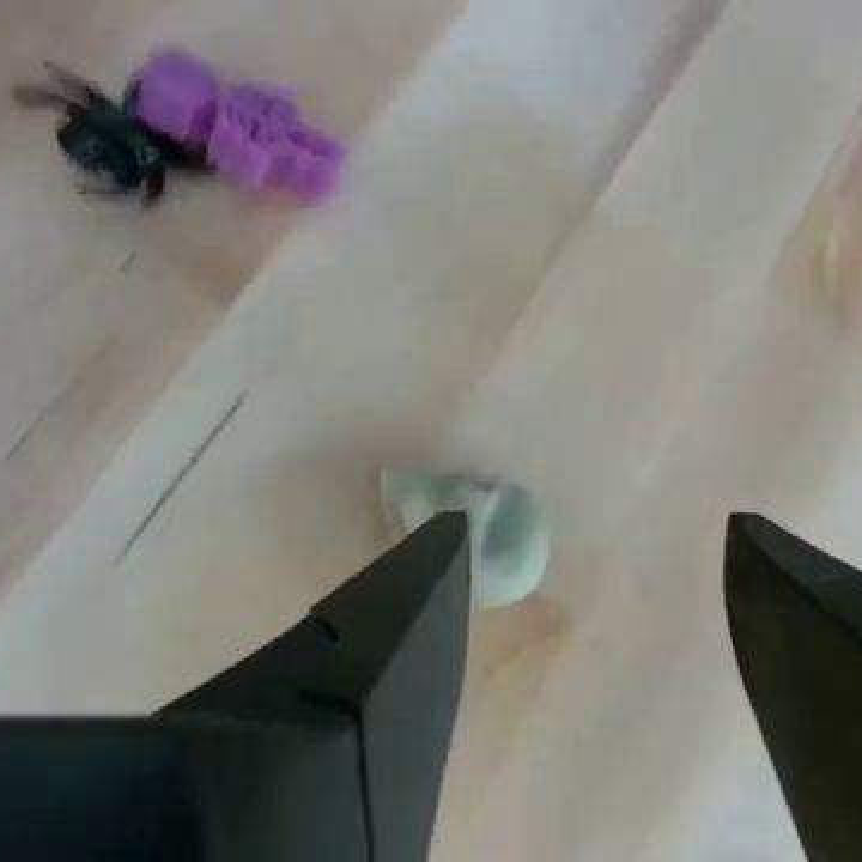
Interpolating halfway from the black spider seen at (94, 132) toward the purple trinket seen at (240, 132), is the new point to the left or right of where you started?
right
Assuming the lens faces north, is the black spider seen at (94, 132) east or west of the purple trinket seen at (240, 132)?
west
